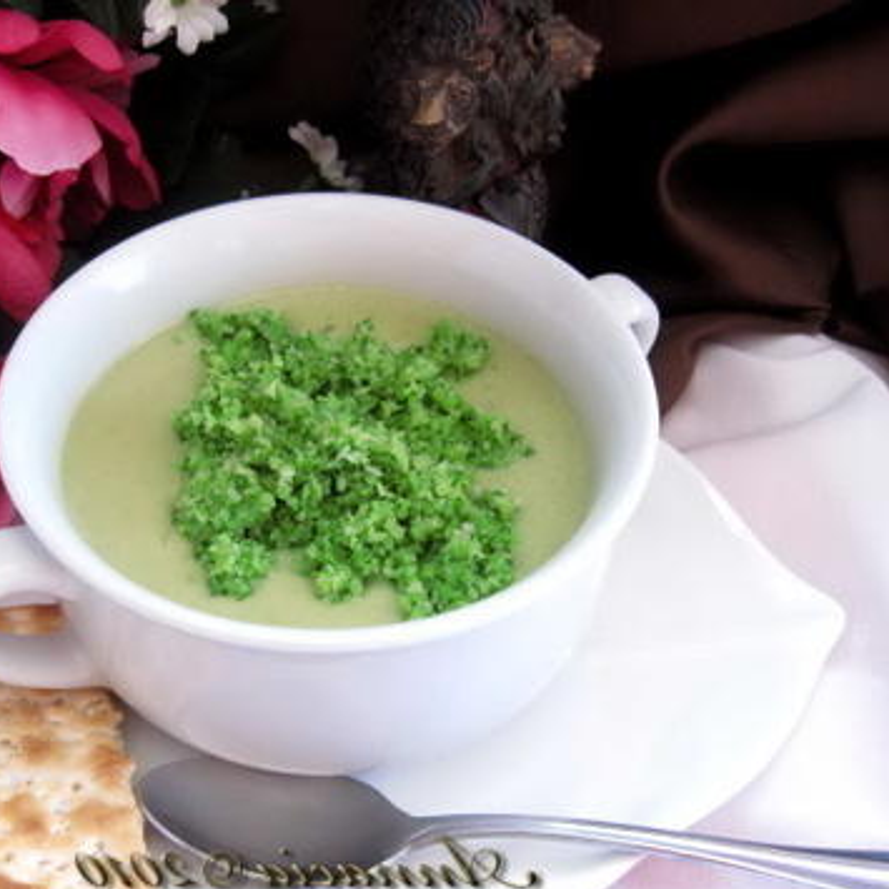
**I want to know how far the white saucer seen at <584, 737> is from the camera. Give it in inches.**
18.1 in

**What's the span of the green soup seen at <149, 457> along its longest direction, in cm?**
9.7 cm

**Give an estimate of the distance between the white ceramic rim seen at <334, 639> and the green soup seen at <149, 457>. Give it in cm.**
7.5 cm

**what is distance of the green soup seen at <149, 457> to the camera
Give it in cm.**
47.0 cm

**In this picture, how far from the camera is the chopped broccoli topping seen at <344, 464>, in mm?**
448 mm

